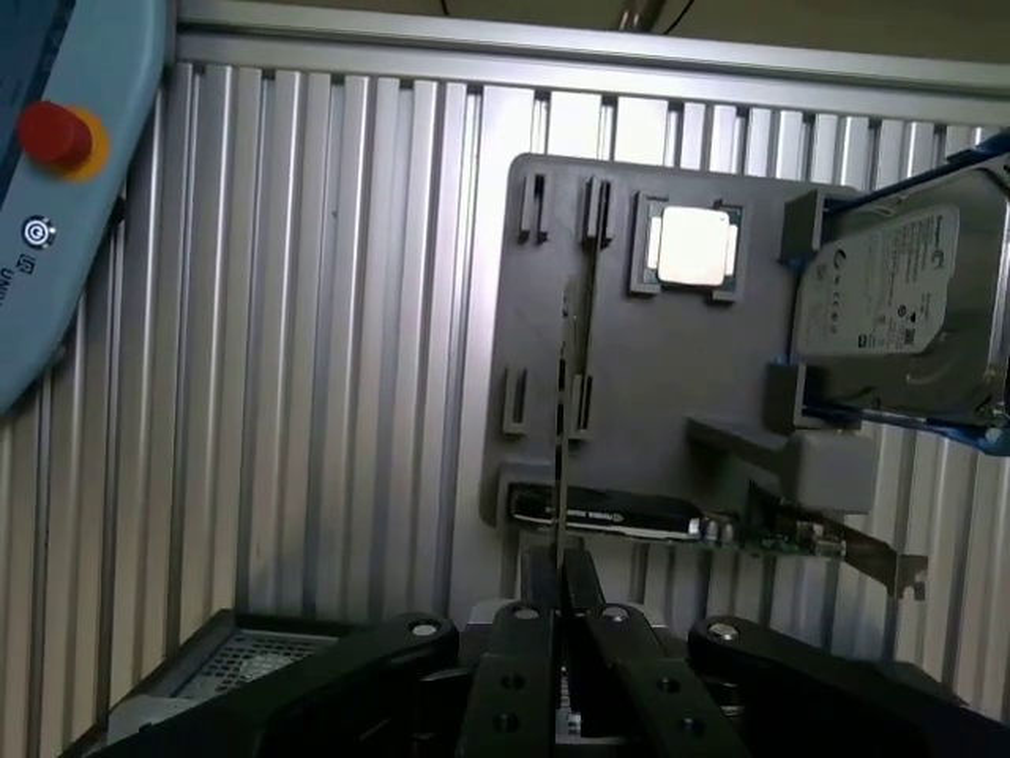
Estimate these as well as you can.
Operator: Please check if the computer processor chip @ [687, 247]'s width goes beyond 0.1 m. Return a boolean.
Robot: false
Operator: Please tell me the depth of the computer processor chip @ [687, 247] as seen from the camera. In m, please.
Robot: 0.343 m
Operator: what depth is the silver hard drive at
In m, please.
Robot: 0.263 m
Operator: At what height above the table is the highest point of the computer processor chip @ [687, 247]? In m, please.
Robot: 0.024 m
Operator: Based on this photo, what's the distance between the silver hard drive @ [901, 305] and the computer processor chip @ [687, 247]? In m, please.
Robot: 0.113 m
